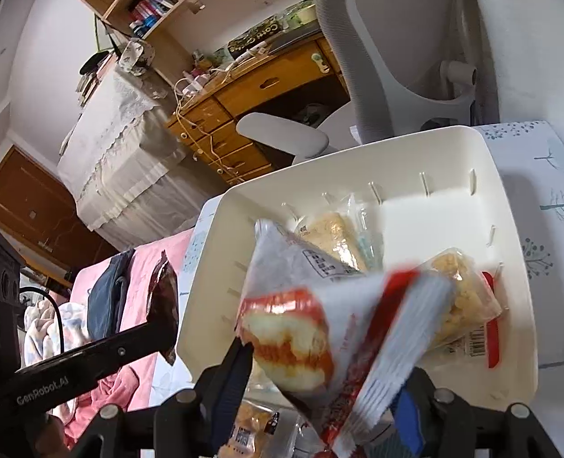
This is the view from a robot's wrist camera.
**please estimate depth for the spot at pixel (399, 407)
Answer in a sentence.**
The spot at pixel (399, 407) is at a depth of 2.9 in.

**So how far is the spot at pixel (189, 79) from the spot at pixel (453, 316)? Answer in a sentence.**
The distance separating the spot at pixel (189, 79) and the spot at pixel (453, 316) is roughly 62.4 in.

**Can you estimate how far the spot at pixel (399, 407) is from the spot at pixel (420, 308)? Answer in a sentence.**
The direct distance between the spot at pixel (420, 308) and the spot at pixel (399, 407) works out to 1.4 in.

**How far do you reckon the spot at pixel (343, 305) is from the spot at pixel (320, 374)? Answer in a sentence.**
The distance from the spot at pixel (343, 305) to the spot at pixel (320, 374) is 1.0 in.

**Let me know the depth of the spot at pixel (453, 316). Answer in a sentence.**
The spot at pixel (453, 316) is at a depth of 6.4 in.

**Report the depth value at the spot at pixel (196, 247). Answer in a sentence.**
The camera is separated from the spot at pixel (196, 247) by 20.4 in.

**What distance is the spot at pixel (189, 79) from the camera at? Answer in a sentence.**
In camera coordinates, the spot at pixel (189, 79) has a depth of 51.2 in.

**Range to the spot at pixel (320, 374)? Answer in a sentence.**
The spot at pixel (320, 374) sits 3.3 in from the camera.

